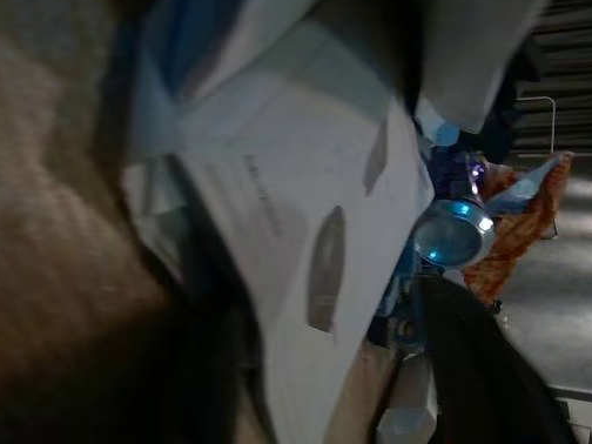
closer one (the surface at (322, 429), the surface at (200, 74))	surface at (200, 74)
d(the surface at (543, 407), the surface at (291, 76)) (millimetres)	68
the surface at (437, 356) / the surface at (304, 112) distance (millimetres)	52
